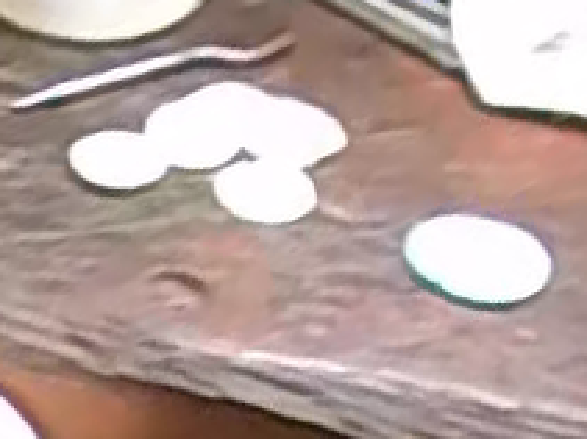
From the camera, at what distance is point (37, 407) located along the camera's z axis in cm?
19.2

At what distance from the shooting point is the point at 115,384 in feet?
0.626

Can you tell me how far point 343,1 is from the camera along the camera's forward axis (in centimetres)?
24.9

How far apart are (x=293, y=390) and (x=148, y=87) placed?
5.1cm

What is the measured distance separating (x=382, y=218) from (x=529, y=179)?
2.1 centimetres

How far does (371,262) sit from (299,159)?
0.062 feet

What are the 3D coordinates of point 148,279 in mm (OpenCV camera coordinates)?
(-16, 7, 199)

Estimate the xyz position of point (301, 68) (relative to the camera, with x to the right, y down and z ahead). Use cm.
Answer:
(0.1, -2.0, 23.7)

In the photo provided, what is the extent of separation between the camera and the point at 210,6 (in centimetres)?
24.4

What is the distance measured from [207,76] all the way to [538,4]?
4.4cm

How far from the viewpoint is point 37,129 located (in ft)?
0.705

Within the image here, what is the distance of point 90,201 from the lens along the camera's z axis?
208 millimetres

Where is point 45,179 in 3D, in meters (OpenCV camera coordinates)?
(-0.029, -0.005, 0.209)

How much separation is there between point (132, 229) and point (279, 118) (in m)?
0.027

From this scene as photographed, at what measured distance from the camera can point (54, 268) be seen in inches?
7.83

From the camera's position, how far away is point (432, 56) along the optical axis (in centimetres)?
23.9

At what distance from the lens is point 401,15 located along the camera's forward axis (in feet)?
0.808
